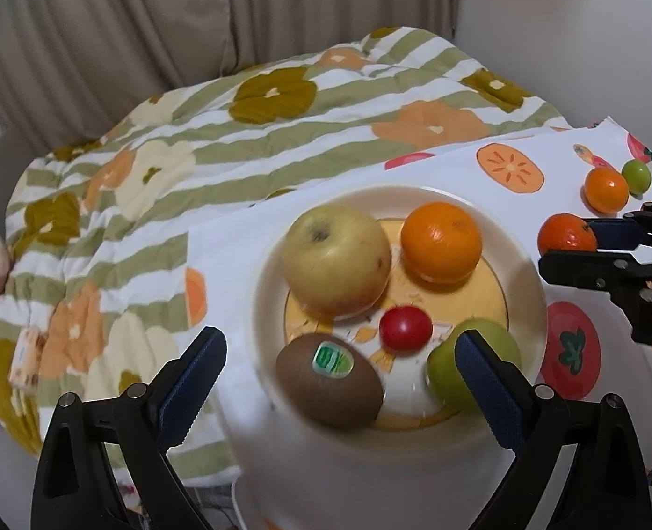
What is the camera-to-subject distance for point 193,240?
26.8 cm

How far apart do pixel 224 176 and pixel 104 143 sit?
2.637 ft

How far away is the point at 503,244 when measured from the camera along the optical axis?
18.2 centimetres

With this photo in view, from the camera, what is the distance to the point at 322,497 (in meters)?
0.14

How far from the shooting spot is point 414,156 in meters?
0.30

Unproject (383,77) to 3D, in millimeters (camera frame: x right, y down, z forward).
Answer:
(152, -506, 653)

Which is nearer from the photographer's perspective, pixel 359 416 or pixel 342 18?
pixel 359 416

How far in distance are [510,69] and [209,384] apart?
1352 millimetres

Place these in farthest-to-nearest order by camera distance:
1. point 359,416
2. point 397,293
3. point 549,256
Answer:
point 397,293 → point 359,416 → point 549,256

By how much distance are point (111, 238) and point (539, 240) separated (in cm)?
75.6

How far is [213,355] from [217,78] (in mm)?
1103

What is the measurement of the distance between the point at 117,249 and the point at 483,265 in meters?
0.69

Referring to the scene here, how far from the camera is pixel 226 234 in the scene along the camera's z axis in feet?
0.87

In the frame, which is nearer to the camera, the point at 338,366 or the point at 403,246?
the point at 338,366

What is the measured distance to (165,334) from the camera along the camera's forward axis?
1.394 ft

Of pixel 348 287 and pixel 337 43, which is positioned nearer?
pixel 348 287

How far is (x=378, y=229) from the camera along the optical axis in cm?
16.8

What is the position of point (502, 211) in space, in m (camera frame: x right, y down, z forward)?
(0.164, -0.049, 0.230)

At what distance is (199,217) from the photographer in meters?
0.54

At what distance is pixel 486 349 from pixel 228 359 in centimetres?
16.8

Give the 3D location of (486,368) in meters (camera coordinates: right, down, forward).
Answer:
(0.053, 0.036, 0.081)

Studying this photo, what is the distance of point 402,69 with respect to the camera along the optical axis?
667 mm

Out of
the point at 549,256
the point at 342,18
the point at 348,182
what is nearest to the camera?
the point at 549,256
